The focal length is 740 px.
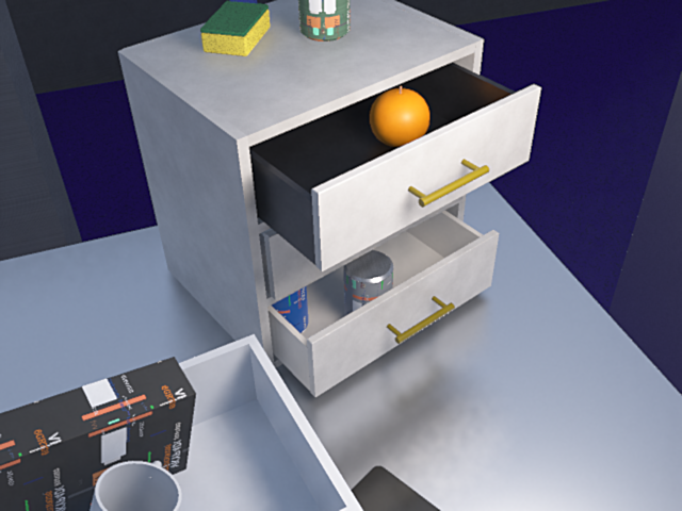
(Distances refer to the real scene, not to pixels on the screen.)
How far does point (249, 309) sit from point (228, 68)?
1.084 feet

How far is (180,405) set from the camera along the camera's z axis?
83.0 centimetres

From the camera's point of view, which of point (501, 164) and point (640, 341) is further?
point (640, 341)

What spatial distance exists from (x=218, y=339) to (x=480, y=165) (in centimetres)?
49.0

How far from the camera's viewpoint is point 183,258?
119.2 cm

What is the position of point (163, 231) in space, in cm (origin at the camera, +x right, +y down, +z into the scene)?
(-29.1, -3.9, 121.7)

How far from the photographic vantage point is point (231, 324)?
3.744 feet

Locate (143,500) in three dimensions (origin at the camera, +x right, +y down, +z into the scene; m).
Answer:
(-0.214, 0.265, 0.803)

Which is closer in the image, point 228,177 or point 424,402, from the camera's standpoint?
point 228,177

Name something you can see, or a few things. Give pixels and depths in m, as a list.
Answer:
- mug [136, 489]: 0.796 m
- sponge [236, 28]: 0.997 m

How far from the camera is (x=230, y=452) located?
39.43 inches

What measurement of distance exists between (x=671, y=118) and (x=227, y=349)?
1.293 meters

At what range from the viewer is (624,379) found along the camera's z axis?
1088mm

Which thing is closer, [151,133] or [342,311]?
[151,133]

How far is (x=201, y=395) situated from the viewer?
100.8cm

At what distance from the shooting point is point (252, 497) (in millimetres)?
950

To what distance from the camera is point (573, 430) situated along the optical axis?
1022mm

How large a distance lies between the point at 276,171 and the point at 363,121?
297 mm
